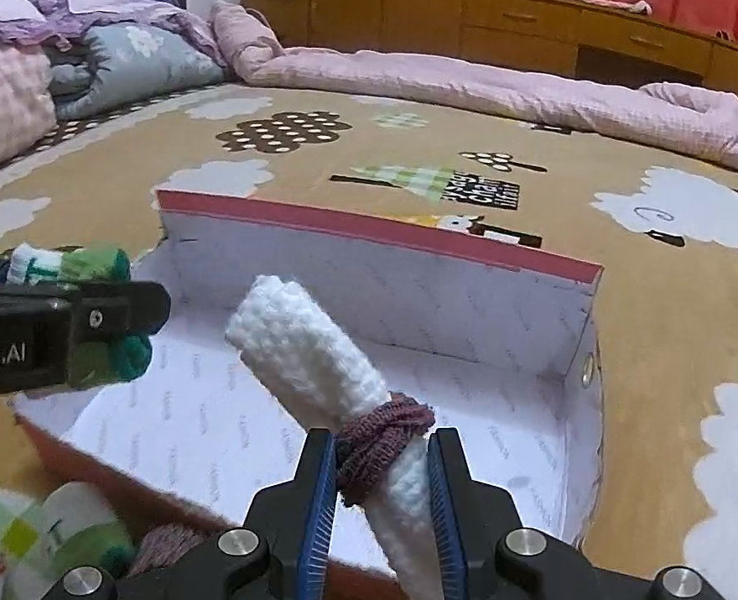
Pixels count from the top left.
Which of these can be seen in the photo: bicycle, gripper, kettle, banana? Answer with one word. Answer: Gripper
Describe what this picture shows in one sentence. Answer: A black gripper holds a rolled white knitted item with a purplish-brown band over an open box on a patterned tan bedspread, with a second gripper holding something green and white at the left.
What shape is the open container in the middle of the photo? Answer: Rectangular, with low sides
How far off is the point at <111, 348> from whoever took this picture? Answer: 0.153 m
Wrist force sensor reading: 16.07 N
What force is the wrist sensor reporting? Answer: The wrist sensor is reporting a force of 16.07 N.
